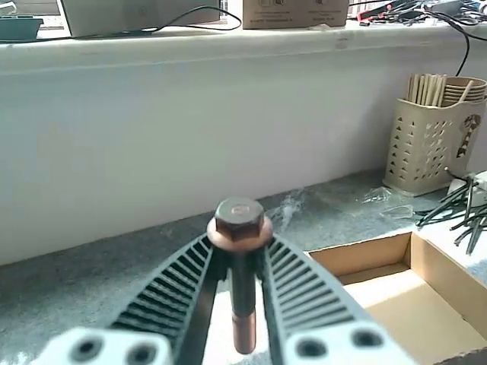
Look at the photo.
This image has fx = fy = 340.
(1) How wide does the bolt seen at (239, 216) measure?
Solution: 1.6 cm
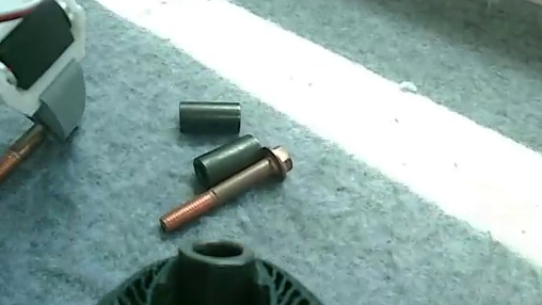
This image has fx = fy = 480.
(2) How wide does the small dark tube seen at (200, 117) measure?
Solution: 1.7 cm
